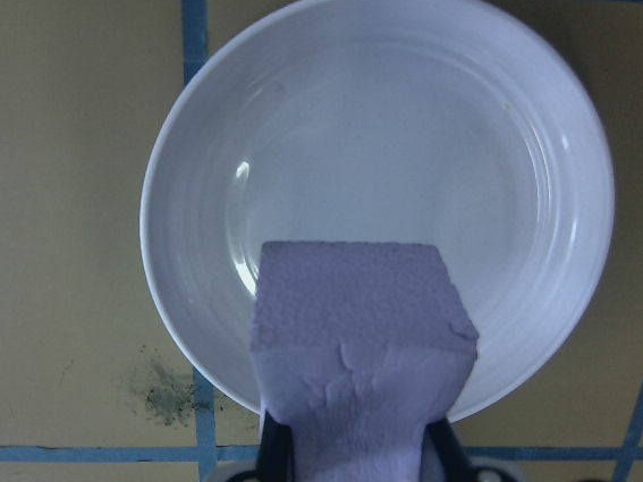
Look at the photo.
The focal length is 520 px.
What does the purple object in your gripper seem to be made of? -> Sponge or foam-like material
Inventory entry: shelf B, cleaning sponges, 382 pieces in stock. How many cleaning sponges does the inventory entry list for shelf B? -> The entry lists 382 pieces.
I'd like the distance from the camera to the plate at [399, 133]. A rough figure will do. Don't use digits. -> Twenty-three centimetres
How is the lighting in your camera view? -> The lighting is rather dim, with a bluish cast on the dish.
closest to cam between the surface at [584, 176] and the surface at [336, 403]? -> The surface at [336, 403]
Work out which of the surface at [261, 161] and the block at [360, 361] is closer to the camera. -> The block at [360, 361]
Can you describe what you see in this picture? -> A gripper at the bottom edge holds a soft-looking purple block over a round white dish, which sits on a tan surface marked with blue tape lines.
